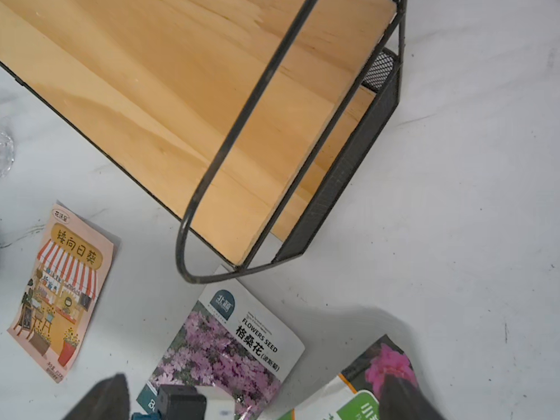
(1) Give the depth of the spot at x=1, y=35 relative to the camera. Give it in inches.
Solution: About 10 inches from the camera.
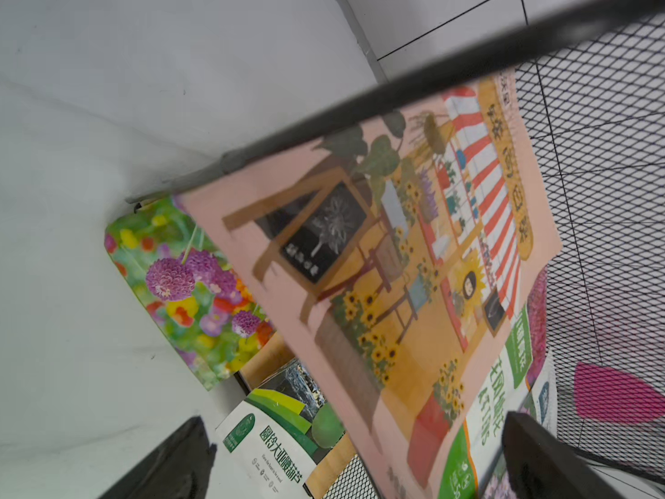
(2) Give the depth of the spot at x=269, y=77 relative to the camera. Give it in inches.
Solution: About 10 inches from the camera.
